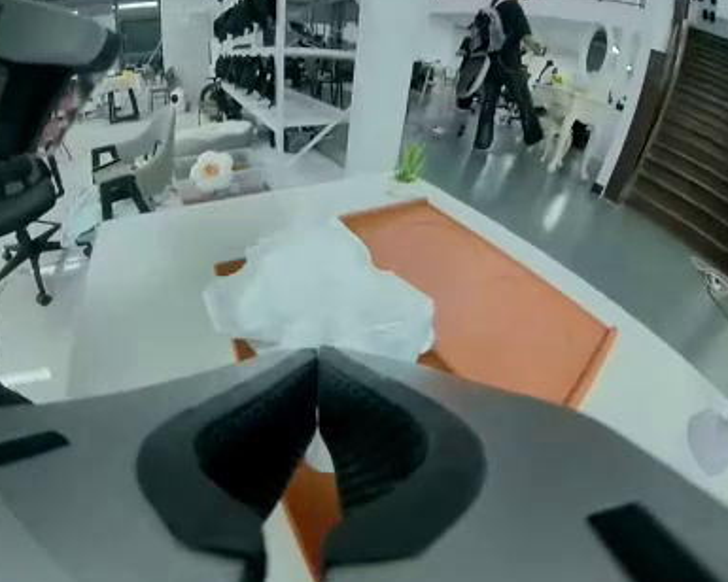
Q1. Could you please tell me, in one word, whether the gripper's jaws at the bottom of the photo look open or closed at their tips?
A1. Closed

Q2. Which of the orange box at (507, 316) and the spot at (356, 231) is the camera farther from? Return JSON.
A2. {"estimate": "spot at (356, 231)"}

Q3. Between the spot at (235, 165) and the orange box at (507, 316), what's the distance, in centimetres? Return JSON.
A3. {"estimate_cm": 214.3}

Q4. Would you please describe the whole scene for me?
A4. A gripper is above a white table that holds an orange tray-like object, a crumpled, pale, translucent material and a small green plant. Behind the table is a bright indoor space with chairs, white shelves holding dark items, and a person standing on a shiny grey floor. A dark staircase rises on the right.

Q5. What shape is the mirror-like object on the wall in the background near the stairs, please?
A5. Round or oval

